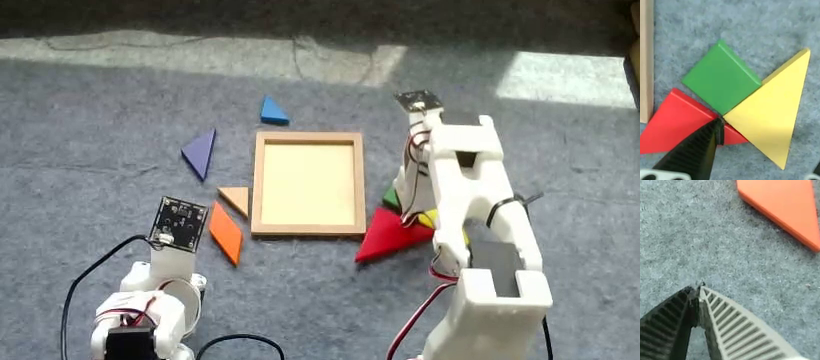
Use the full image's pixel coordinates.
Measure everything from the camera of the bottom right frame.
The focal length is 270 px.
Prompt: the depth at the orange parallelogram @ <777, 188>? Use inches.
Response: ~5.1 in

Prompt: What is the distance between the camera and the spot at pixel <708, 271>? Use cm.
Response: ~14.1 cm

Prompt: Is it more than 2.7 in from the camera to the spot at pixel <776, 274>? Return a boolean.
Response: true

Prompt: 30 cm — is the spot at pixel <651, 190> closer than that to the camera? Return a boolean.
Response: true

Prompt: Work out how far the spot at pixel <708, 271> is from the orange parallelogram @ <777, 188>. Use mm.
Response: ~53 mm

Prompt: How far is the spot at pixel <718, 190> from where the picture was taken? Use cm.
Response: ~14.2 cm

